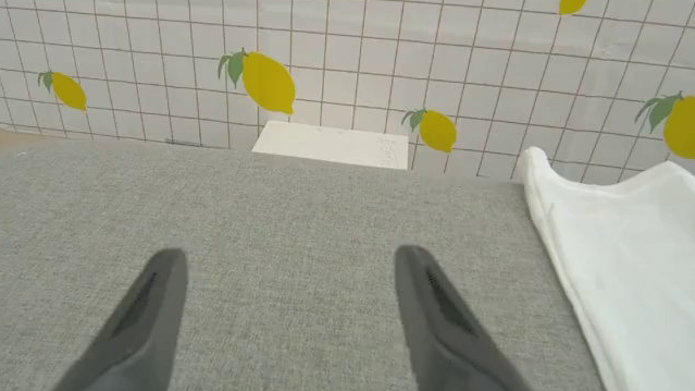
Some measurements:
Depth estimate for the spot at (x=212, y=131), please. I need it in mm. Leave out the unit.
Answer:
879
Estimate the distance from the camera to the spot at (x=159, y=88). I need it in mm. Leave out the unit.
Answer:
846
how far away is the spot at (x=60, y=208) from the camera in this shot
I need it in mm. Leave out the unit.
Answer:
263
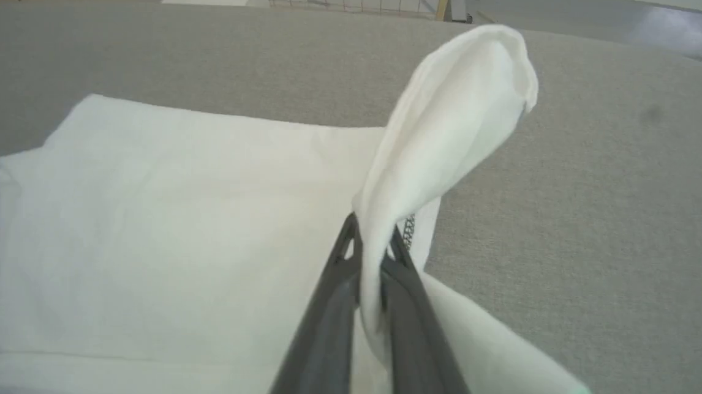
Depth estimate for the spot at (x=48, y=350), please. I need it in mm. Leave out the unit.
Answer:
170
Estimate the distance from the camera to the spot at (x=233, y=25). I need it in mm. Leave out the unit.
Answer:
314
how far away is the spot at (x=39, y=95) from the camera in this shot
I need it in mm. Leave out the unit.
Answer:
267
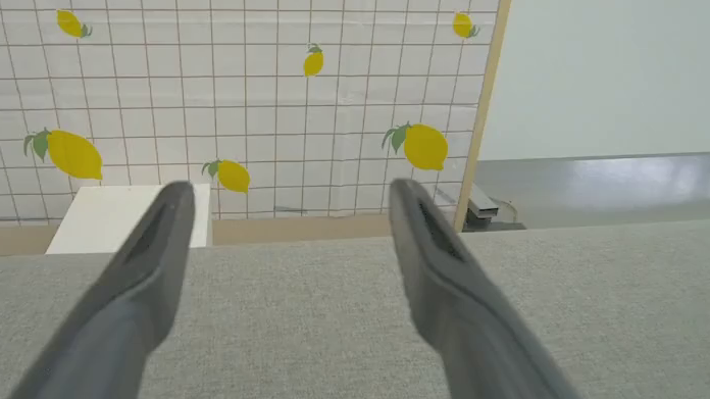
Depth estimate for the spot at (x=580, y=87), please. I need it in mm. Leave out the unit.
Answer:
1145
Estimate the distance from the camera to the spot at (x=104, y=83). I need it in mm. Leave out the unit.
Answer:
721
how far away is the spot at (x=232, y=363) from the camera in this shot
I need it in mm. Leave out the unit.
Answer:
259
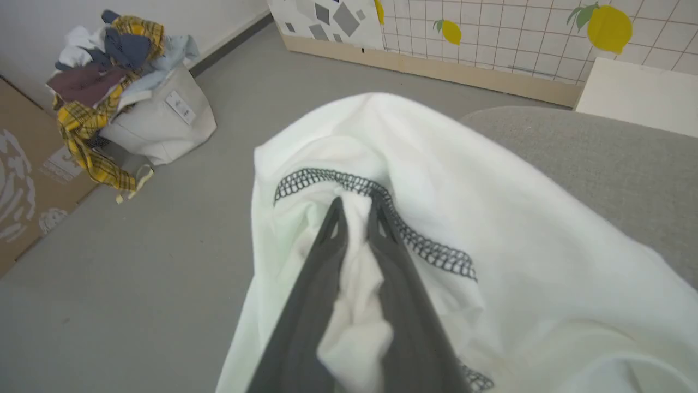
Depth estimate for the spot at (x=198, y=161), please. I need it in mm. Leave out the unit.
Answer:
978
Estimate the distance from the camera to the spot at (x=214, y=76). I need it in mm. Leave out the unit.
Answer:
1377
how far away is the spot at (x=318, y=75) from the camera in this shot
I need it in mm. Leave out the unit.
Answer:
1105
